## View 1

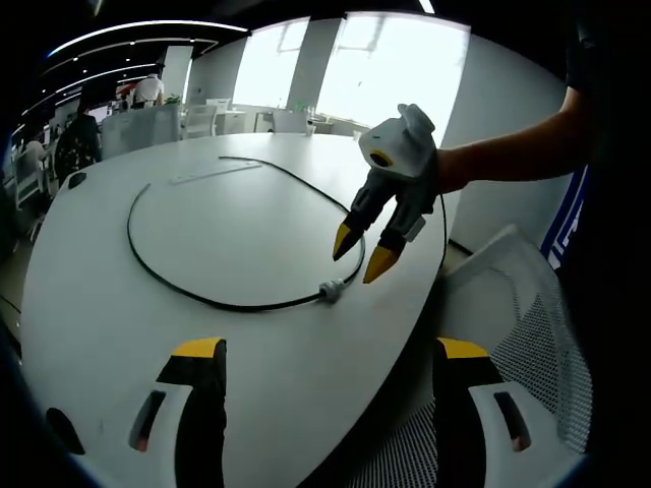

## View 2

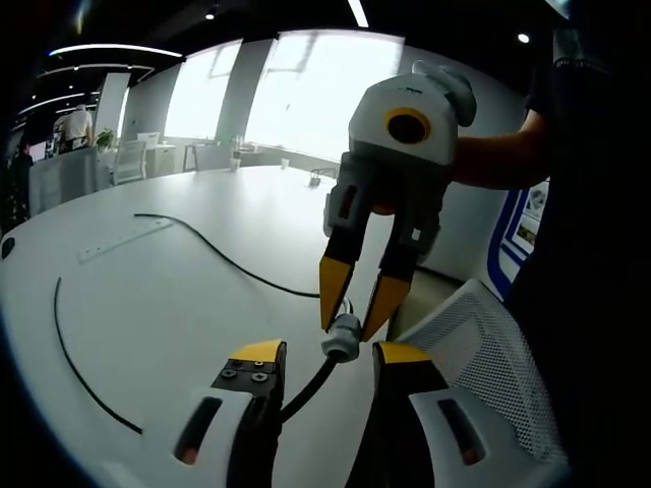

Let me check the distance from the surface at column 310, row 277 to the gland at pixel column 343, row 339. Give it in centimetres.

Roughly 32.2 cm in a straight line.

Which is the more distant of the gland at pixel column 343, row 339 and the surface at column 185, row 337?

It would be the surface at column 185, row 337.

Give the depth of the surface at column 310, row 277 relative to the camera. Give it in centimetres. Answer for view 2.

Estimated at 43.6 cm.

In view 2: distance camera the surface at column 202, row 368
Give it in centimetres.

Maybe 19.4 cm.

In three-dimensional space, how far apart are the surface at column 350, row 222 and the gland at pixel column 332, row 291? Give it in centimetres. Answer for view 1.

It comes to 8.8 cm.

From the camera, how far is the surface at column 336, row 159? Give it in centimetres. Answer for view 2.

That's 245.4 cm.

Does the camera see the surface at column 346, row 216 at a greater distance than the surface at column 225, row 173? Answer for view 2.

no

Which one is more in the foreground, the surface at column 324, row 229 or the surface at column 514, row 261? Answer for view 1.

The surface at column 514, row 261, it seems.

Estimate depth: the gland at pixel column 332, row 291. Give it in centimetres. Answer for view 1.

The gland at pixel column 332, row 291 sits about 25.6 cm away.

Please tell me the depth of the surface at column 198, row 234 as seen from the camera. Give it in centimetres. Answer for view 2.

It's about 45.9 cm away.

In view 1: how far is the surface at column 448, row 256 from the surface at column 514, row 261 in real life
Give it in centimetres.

About 205.8 cm, straight-line.

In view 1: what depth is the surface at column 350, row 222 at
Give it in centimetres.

Estimated at 26.8 cm.

